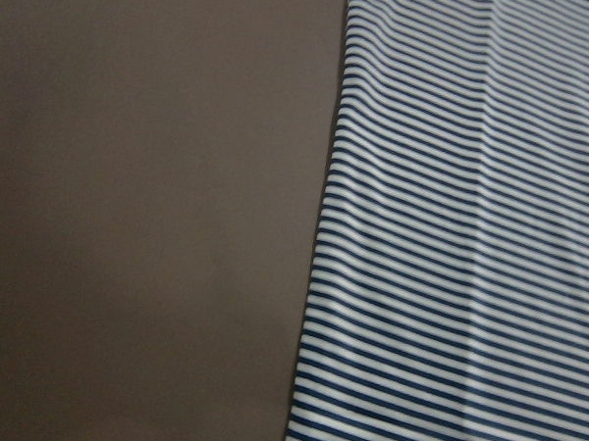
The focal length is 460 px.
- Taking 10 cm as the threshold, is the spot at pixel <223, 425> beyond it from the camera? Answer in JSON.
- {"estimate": true}
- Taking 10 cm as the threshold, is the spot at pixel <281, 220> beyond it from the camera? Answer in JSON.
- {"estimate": true}
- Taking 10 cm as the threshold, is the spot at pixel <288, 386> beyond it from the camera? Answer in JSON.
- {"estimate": true}
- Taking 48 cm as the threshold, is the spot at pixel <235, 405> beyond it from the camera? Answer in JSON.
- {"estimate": false}
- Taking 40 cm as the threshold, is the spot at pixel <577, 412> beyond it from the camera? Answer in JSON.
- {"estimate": false}
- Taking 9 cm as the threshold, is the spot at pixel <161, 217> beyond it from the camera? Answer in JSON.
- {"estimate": true}
